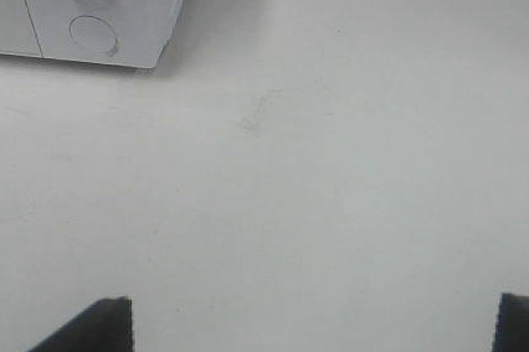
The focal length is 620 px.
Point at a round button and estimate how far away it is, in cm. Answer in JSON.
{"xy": [92, 34], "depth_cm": 47.6}
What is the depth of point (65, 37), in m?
0.480
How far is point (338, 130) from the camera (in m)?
0.490
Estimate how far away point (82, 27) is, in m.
0.472
